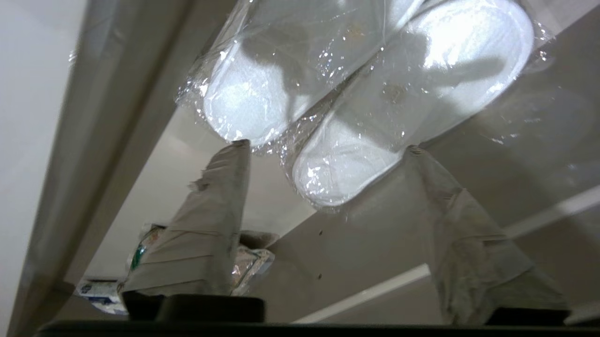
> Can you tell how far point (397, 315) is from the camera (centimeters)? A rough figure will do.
26 centimeters
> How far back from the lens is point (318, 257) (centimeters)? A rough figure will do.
38 centimeters
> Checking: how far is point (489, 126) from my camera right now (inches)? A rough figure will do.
11 inches
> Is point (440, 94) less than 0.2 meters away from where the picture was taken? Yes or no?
no
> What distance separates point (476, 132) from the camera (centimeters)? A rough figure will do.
28 centimeters
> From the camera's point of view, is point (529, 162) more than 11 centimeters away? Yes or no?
yes
